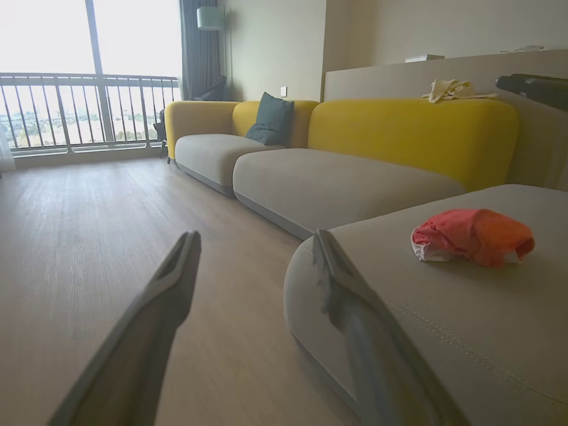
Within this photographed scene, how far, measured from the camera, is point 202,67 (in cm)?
324.2

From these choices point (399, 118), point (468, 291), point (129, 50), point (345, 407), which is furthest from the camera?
point (129, 50)

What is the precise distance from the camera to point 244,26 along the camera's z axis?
2831 mm

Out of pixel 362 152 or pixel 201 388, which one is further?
pixel 362 152

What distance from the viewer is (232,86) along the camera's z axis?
321.0cm

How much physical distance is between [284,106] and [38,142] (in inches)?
102.07

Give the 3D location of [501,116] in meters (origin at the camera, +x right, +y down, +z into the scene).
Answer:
(0.833, -0.371, 1.127)

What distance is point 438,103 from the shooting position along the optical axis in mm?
1268

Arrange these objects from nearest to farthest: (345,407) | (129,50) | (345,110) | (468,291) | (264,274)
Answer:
(468,291)
(345,407)
(264,274)
(345,110)
(129,50)

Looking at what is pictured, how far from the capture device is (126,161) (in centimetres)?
288.8

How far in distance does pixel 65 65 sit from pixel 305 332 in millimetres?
3474

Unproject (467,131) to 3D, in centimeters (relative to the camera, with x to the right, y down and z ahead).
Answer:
(71.2, -31.6, 114.7)

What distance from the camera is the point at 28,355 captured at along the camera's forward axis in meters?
0.714

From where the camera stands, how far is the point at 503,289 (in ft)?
1.532

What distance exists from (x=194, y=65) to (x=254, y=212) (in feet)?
7.860

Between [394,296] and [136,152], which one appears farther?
[136,152]

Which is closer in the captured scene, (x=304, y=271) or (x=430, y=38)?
(x=304, y=271)

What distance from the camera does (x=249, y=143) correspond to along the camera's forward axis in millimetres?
1958

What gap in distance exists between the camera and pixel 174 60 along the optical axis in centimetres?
322.4

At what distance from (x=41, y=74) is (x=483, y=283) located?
12.122ft

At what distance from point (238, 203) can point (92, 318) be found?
109.0 centimetres

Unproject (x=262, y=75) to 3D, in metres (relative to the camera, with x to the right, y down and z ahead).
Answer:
(-0.200, -1.305, 2.704)

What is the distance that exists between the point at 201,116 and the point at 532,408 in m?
2.698
